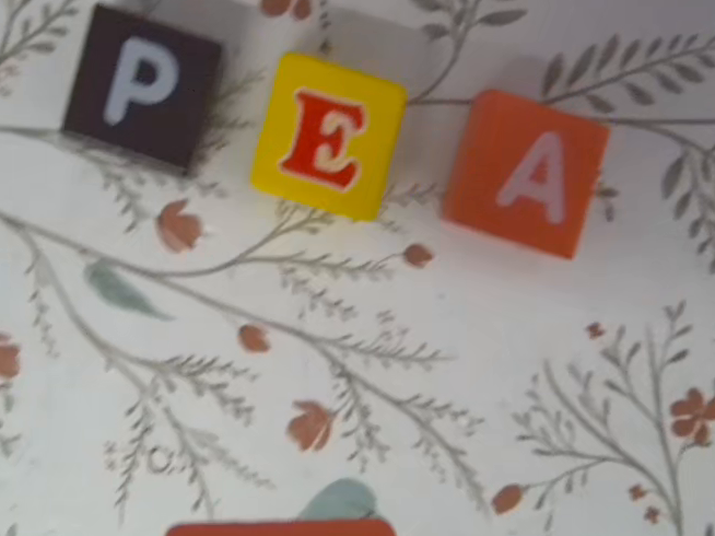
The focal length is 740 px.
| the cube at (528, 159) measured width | 3 cm |
